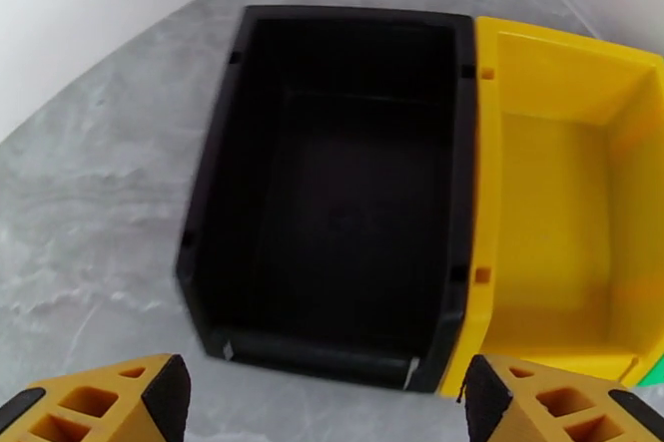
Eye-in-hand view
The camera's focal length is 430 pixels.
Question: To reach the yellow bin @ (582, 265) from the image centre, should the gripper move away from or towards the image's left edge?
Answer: Away from

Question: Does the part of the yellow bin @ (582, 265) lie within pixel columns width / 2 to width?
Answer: Yes

